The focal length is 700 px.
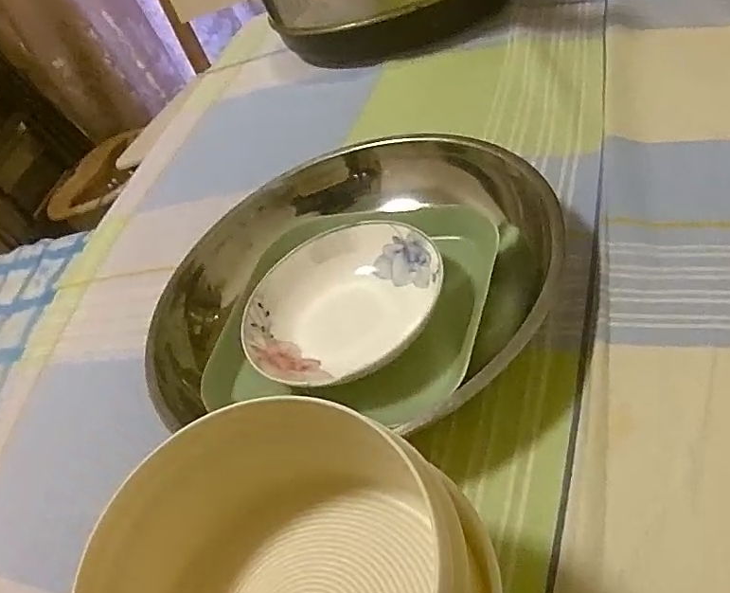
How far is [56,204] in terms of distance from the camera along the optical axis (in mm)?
2022

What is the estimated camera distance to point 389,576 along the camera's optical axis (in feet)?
0.57

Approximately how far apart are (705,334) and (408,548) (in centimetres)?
17.0

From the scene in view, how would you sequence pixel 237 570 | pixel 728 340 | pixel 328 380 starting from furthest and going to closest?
pixel 328 380
pixel 728 340
pixel 237 570

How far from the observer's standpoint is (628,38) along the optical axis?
0.46 m

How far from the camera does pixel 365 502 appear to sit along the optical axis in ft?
0.62

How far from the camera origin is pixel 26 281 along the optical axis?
1219 millimetres

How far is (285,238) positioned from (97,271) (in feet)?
0.64

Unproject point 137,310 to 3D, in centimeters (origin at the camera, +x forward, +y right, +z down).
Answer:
(44.9, -14.8, 0.5)

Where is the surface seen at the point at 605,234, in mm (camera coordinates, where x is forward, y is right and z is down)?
(331, 115, -33)

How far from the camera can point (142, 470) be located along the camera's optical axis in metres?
0.19

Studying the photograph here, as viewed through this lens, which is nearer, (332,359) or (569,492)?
(569,492)

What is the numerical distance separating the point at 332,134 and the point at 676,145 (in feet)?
0.79

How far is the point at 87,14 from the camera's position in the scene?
183.2cm

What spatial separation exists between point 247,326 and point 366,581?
0.641 ft

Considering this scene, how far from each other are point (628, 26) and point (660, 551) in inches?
15.53

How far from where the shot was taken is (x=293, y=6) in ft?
1.84

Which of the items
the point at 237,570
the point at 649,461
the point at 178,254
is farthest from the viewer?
the point at 178,254

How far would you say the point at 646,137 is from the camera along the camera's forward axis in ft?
1.23

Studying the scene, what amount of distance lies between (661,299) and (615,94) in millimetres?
181

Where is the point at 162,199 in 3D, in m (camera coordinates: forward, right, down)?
(0.543, -0.159, -0.081)

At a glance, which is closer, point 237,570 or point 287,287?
point 237,570

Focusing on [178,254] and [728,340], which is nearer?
[728,340]
